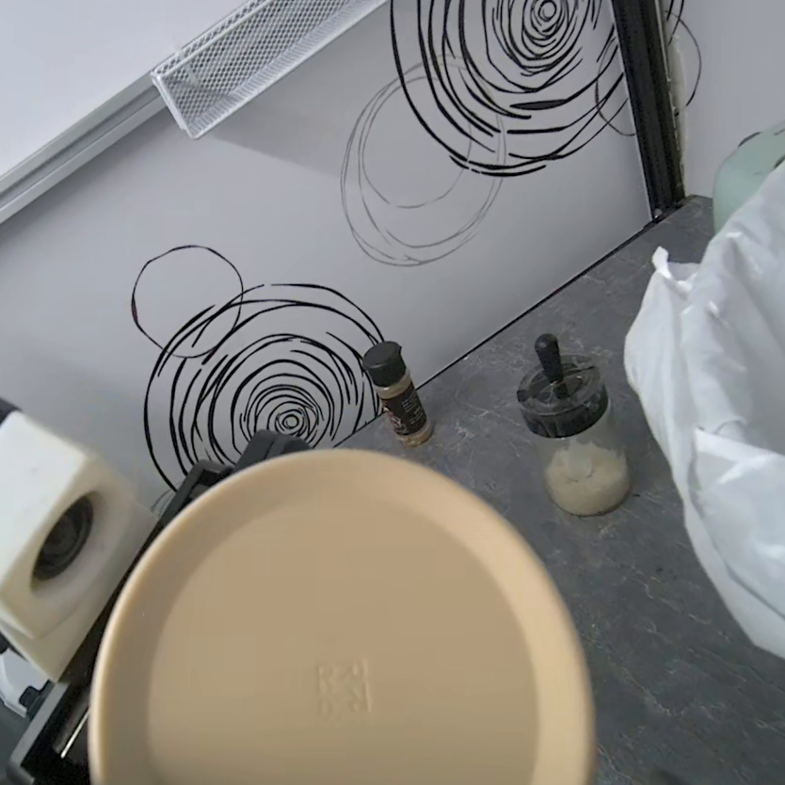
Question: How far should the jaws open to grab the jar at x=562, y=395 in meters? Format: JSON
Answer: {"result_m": 0.052}

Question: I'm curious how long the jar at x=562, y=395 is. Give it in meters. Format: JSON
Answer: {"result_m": 0.148}

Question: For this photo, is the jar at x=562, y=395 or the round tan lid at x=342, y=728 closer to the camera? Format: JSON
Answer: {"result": "round tan lid"}

